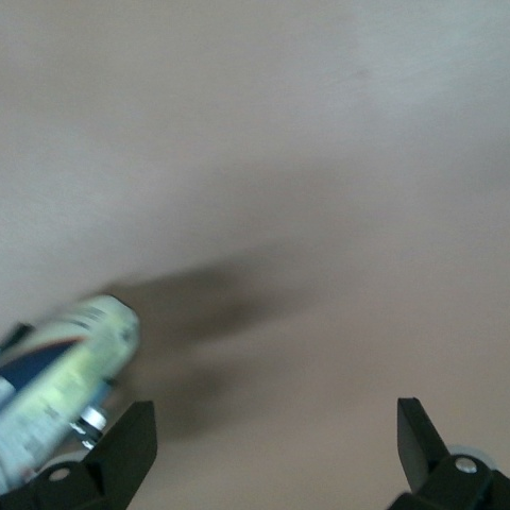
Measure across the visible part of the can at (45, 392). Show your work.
Real size ≈ 7.6 cm
Edges: (1, 354), (76, 420)
Apparent size = √((76 - 1)² + (420 - 354)²) = 100 px
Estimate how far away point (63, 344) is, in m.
0.340
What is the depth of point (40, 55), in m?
0.364
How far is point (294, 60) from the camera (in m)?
0.359
